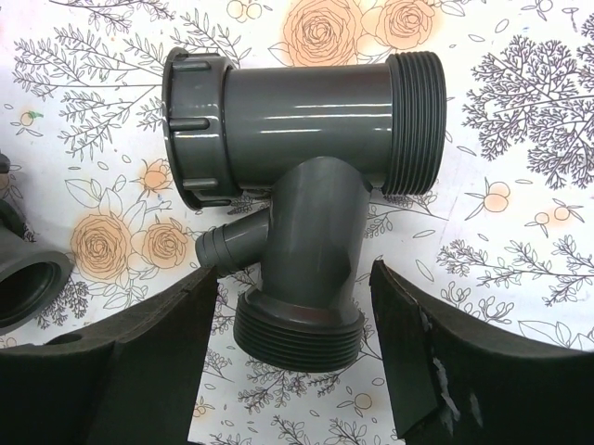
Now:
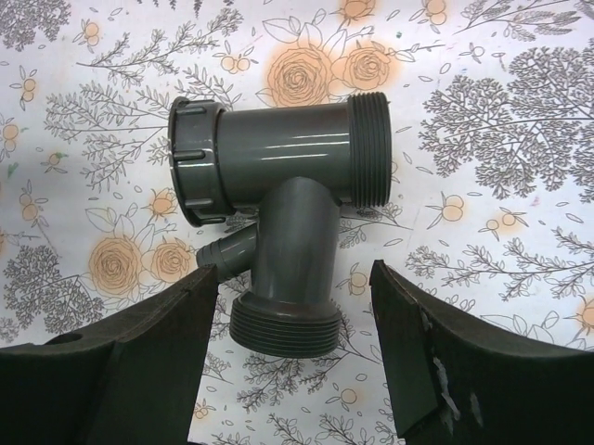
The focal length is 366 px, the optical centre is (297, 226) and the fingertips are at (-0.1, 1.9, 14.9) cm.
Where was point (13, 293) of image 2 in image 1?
out of view
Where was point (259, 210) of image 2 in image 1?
[271, 191]
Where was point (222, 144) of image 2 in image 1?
[230, 110]
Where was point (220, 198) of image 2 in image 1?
[226, 178]
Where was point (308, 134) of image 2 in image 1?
[339, 103]
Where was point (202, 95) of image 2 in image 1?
[203, 47]
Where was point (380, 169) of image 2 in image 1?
[428, 150]
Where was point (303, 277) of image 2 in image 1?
[323, 277]
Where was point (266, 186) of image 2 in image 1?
[283, 165]
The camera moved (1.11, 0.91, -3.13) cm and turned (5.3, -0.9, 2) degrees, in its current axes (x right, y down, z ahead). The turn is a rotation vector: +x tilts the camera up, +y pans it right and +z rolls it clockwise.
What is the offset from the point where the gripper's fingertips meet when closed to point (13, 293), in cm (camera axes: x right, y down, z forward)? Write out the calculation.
Match in image 1: out of view, so can't triangulate
Depth by eye ≈ 25.8 cm
Right of the camera ≈ -20.3 cm
Down from the camera ≈ 4.8 cm
From the fingertips = (right, down, depth) - fingertips = (-20.3, 4.8, 25.8) - (-0.1, 1.9, 14.9) = (-20.2, 2.9, 10.9) cm
Between the fingers? no
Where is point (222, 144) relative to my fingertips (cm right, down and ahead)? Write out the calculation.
Match in image 1: (230, 110)
Lens distortion: small
With the camera's turn undone = (230, 110) rotated by (-5.3, 0.9, -2) degrees = (234, 149)
Shift in x = 234 - 222 = 12 px
Pixels from centre = 234 - 297 = -63 px
Depth = (focal length × move right - pixels from centre × move ahead) / shift = (366 × 1.11 - (-63) × (-3.13)) / 12 = (406.26 - 197.19) / 12 = 209.07 / 12 = 17.4 cm
Right of the camera = (x - centre x) × depth / focal length = (222 - 297) × 17.4 / 366 = -3.6 cm
Down from the camera = (y - centre y) × depth / focal length = (144 - 226) × 17.4 / 366 = -3.9 cm
From the fingertips = (right, down, depth) - fingertips = (-3.6, -3.9, 17.4) - (-0.1, 1.9, 14.9) = (-3.5, -5.8, 2.5) cm
Between the fingers? no
